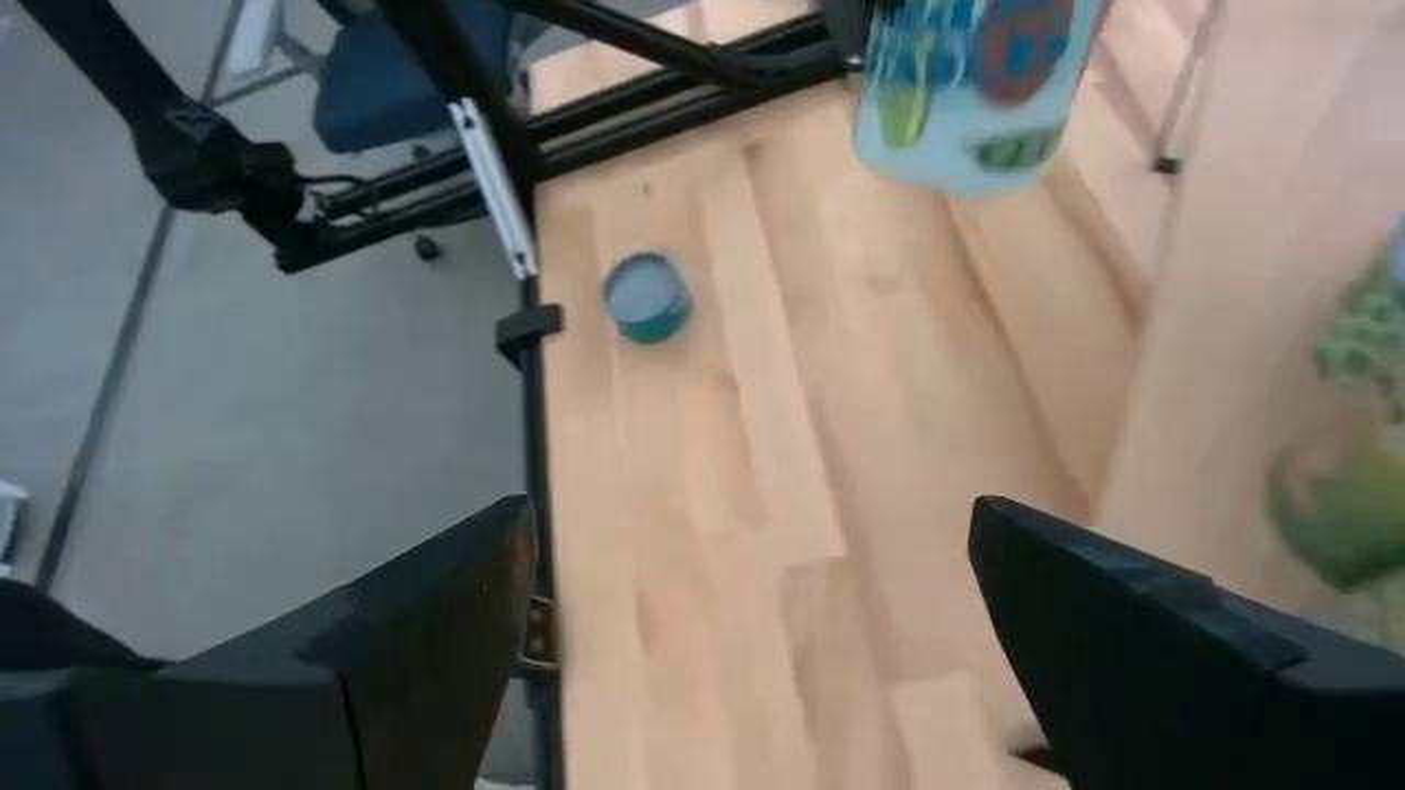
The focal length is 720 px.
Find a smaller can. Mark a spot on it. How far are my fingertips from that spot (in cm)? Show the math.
Where the fingertips would meet: pixel (767, 522), depth ≈ 10.9 cm
Smaller can: pixel (646, 288), depth ≈ 54.3 cm
Ahead = object depth - fingertip depth = 54.3 - 10.9 = 43.4 cm
Right of the fingertips ≈ -5.0 cm
Down from the fingertips ≈ -10.3 cm
Straight-line distance = sqrt(ahead^2 + right^2 + down^2) = sqrt(43.4^2 + (-5.0)^2 + (-10.3)^2) = 44.9 cm
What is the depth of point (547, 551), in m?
0.498
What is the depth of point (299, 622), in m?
0.067
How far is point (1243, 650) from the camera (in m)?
0.061
